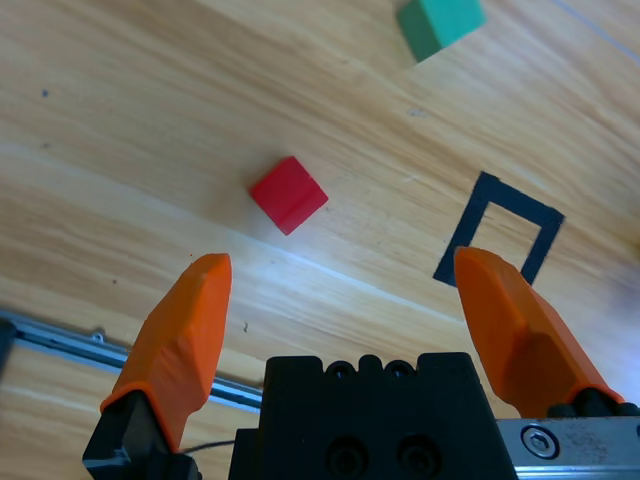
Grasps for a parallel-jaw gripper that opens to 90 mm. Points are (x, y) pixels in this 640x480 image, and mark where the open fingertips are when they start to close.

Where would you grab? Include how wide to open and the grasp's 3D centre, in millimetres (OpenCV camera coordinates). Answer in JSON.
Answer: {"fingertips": [[253, 223], [317, 167]], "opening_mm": 64, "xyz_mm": [-25, -36, 298]}

